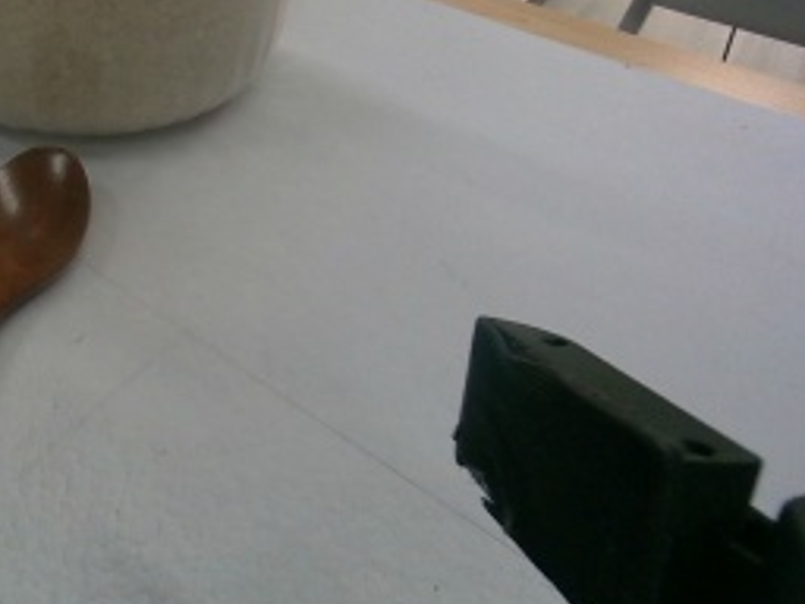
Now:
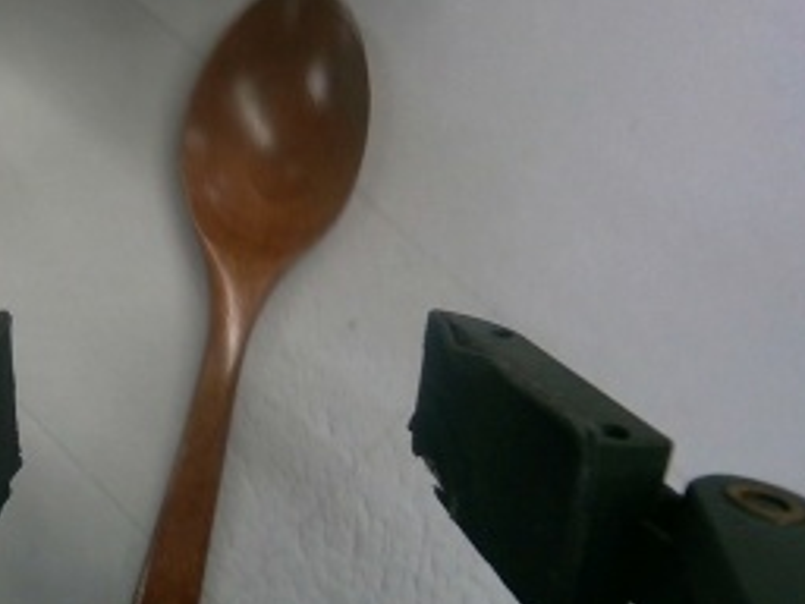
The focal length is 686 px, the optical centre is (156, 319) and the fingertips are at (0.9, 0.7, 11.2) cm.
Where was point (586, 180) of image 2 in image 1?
[253, 260]
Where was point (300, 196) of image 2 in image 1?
[40, 262]
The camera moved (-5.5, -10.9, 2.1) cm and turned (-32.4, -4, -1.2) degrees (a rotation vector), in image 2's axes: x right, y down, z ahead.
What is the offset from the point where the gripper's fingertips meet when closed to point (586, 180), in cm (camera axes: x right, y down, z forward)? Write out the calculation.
Match in image 1: (253, 260)
Lens distortion: small
With the camera's turn undone = (253, 260) rotated by (32.4, 4, 1.2) degrees = (342, -205)
Shift in y = -205 - 180 = -385 px
Pixels from centre = -205 - 319 = -524 px
Depth = (focal length × move down - pixels from centre × move ahead) / shift = (686 × (-10.9) - (-524) × 2.1) / (-385) = (-7477.4 - (-1100.4)) / (-385) = -6377 / (-385) = 16.6 cm
Right of the camera = (x - centre x) × depth / focal length = (586 - 156) × 16.6 / 686 = 10.4 cm
Down from the camera = (y - centre y) × depth / focal length = (180 - 319) × 16.6 / 686 = -3.4 cm
Offset = (right, down, depth) - fingertips = (10.4, -3.4, 16.6) - (0.9, 0.7, 11.2) = (9.5, -4.1, 5.4) cm
Would the fingertips close on that exact spot? no
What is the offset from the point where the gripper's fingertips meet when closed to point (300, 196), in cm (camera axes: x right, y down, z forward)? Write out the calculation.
Match in image 1: (40, 262)
Lens distortion: small
With the camera's turn undone = (40, 262) rotated by (32.4, 4, 1.2) degrees = (74, -200)
Shift in y = -200 - 196 = -396 px
Pixels from centre = -200 - 319 = -519 px
Depth = (focal length × move down - pixels from centre × move ahead) / shift = (686 × (-10.9) - (-519) × 2.1) / (-396) = (-7477.4 - (-1089.9)) / (-396) = -6387.5 / (-396) = 16.1 cm
Right of the camera = (x - centre x) × depth / focal length = (300 - 156) × 16.1 / 686 = 3.4 cm
Down from the camera = (y - centre y) × depth / focal length = (196 - 319) × 16.1 / 686 = -2.9 cm
Offset = (right, down, depth) - fingertips = (3.4, -2.9, 16.1) - (0.9, 0.7, 11.2) = (2.5, -3.6, 4.9) cm
Would the fingertips close on that exact spot? no
